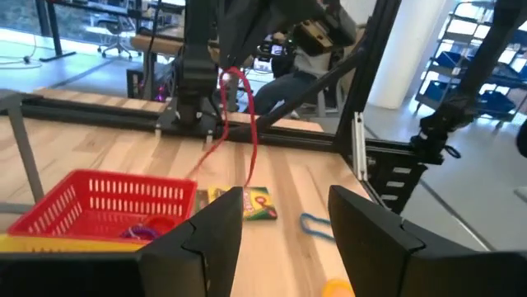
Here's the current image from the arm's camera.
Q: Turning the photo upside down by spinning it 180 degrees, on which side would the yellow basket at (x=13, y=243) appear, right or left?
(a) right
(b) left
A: a
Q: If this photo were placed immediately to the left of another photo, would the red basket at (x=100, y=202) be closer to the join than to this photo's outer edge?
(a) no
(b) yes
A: a
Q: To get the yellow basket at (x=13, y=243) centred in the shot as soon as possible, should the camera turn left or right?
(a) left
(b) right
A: a
